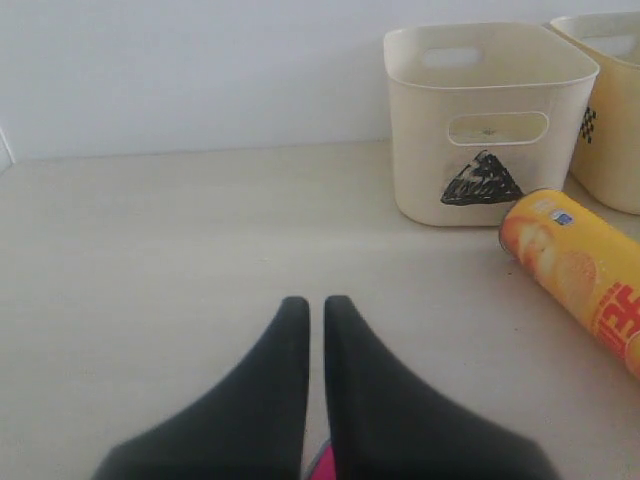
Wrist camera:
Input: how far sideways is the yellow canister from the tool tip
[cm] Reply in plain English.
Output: To be in line with the yellow canister, the fingertips should slide 17.7cm right.
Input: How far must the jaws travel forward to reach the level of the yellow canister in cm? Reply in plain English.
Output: Projected onto the approach axis, the distance from the fingertips to the yellow canister comes to 20.4cm.
